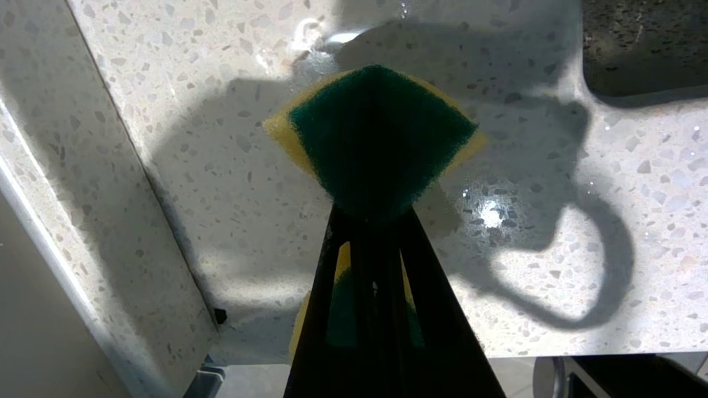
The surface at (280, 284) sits 18.9 centimeters from the camera.
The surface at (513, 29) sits 13.5 centimeters from the camera.
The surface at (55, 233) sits 14.0 centimeters from the camera.
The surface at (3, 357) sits 12.4 centimeters from the camera.
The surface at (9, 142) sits 12.7 centimeters from the camera.
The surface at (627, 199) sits 15.1 centimeters from the camera.
